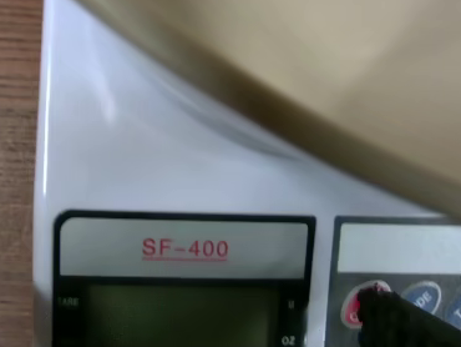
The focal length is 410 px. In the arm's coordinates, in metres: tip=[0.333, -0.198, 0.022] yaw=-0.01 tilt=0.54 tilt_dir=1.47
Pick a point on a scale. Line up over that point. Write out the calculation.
Scale: pixel (212, 240)
Going straight down, the gripper lands at: (175, 299)
Offset right in the image ≈ 0.010 m
Offset up in the image ≈ 0.015 m
Image right, in the arm's axes = (cos(yaw), sin(yaw)) = (cos(-0.01), sin(-0.01)) = (1.000, -0.010)
Image up, in the arm's axes = (-sin(yaw), cos(yaw)) = (0.010, 1.000)
Move = offset right * image right + offset up * image up = 0.010 * (1.000, -0.010) + 0.015 * (0.010, 1.000) = (0.010, 0.015) m
Goal = tip + move = (0.333, -0.198) + (0.010, 0.015) = (0.343, -0.183) m
Distance to move = sqrt(0.010^2 + 0.015^2) = 0.018 m
Lined up before moving (within 0.02 m)? 0.018 < 0.02, so yes
